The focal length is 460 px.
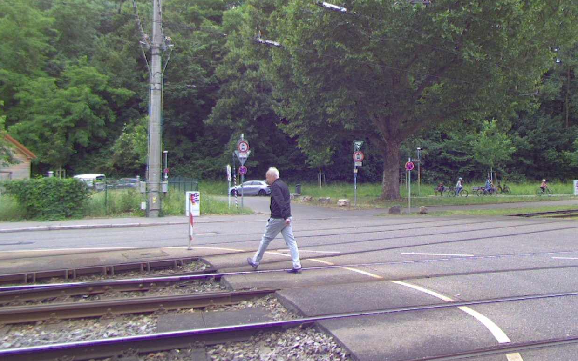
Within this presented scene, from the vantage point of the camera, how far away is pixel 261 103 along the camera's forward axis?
153ft

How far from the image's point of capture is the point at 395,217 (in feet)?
58.9

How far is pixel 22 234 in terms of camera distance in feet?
45.7

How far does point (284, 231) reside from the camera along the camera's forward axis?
7948mm

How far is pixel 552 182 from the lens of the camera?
3909 centimetres

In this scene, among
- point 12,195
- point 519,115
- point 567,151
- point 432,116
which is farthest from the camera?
point 519,115

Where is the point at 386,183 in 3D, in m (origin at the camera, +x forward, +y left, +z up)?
(30.45, -6.57, -0.15)

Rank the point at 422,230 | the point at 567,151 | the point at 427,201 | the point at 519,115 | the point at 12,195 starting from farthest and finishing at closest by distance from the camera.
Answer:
the point at 519,115 > the point at 567,151 > the point at 427,201 > the point at 12,195 > the point at 422,230

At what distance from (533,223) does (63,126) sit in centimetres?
4768

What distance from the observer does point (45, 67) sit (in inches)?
2191

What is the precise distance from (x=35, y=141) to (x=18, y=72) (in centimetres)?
905

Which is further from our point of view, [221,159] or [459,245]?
[221,159]

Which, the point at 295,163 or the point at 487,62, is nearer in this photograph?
the point at 487,62

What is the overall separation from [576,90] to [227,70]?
37489 millimetres

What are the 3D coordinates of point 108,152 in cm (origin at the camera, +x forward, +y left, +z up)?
(5281, 2008, 306)

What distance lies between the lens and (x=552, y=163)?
47.7 meters

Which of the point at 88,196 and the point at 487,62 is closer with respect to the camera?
the point at 88,196

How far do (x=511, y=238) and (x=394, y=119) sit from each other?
62.3 ft

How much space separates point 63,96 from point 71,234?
42.7 m

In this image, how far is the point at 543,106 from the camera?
5663 centimetres

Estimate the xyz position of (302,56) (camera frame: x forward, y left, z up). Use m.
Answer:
(24.30, -0.76, 6.37)

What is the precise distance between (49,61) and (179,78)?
61.4ft

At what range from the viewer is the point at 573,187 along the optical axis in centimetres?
3454
